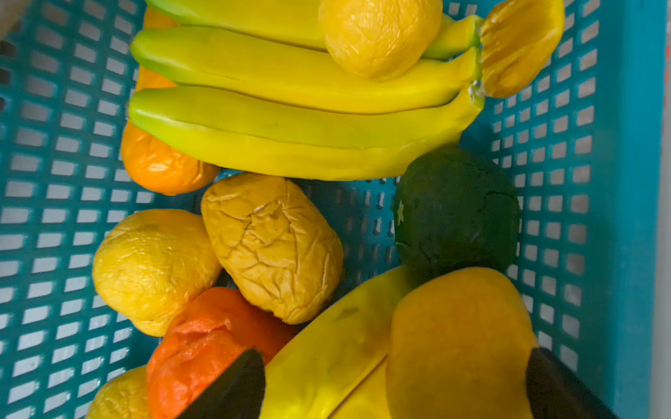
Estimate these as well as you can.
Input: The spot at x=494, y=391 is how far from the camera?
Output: 0.089 m
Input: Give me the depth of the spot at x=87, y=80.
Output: 0.182 m
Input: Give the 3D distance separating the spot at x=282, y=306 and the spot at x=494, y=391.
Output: 0.106 m
